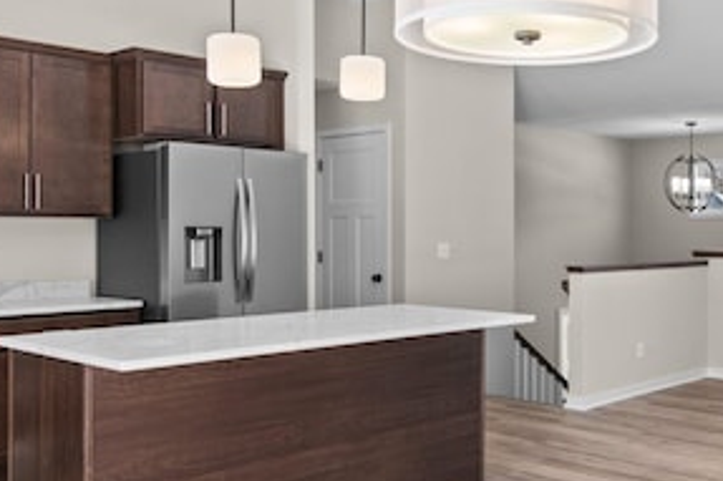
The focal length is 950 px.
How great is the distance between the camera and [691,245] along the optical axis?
31.1 feet

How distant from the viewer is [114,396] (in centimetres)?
310

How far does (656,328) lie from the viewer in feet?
22.4

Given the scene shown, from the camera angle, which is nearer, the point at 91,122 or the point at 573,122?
the point at 91,122

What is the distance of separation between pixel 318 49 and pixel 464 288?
2.01 meters

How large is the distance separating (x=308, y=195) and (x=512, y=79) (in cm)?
247

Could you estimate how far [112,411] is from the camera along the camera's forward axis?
10.1 ft

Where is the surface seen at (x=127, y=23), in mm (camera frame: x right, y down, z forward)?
(-1269, -1202, 5624)

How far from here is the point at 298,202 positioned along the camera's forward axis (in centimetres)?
557

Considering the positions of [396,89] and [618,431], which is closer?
[618,431]

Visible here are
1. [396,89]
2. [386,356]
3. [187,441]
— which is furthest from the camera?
[396,89]

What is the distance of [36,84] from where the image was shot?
16.6 ft

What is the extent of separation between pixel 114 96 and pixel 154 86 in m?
0.27

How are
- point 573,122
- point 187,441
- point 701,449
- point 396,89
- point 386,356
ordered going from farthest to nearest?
point 573,122 → point 396,89 → point 701,449 → point 386,356 → point 187,441

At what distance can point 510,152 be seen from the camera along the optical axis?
716cm

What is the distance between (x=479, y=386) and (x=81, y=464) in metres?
1.82

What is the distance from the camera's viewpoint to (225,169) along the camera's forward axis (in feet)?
17.2

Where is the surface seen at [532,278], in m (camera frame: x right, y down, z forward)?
(1.64, 0.36, 8.91)

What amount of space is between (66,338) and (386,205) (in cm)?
349

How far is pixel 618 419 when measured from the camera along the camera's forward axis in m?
5.81

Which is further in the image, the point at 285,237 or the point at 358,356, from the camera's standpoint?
the point at 285,237

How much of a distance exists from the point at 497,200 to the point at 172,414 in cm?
423

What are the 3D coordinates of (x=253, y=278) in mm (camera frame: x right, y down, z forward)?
(-564, 208, 5293)
